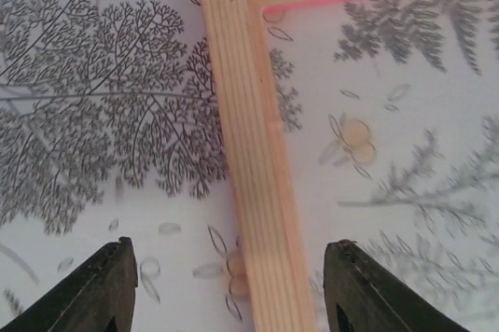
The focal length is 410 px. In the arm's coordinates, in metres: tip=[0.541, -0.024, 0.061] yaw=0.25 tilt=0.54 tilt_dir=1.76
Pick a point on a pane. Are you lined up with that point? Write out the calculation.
Pane: at (446, 85)
Going straight down, the gripper lands at: (225, 230)
Error right in the picture ≈ 0.081 m
Error up in the picture ≈ 0.051 m
Picture right, in the arm's axes = (cos(yaw), sin(yaw)) = (cos(0.25), sin(0.25)) = (0.969, 0.247)
Picture up, in the arm's axes = (-sin(yaw), cos(yaw)) = (-0.247, 0.969)
Move = error right × picture right + error up × picture up = 0.081 × (0.969, 0.247) + 0.051 × (-0.247, 0.969) = (0.066, 0.069) m
Target = tip + move = (0.541, -0.024) + (0.066, 0.069) = (0.607, 0.045) m
Length of the move = √(0.066² + 0.069²) = 0.095 m
Lined up (within 0.02 m)? 0.095 ≥ 0.02, so no
